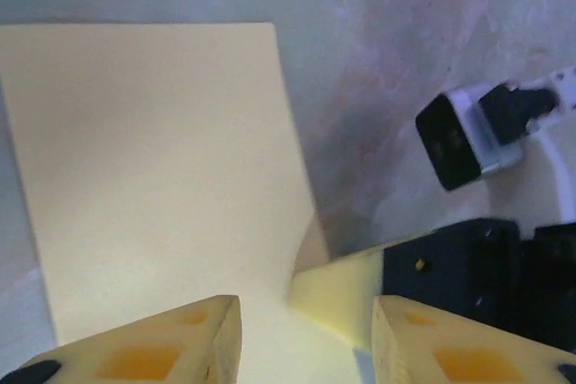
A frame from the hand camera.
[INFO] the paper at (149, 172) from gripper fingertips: 7.7 cm
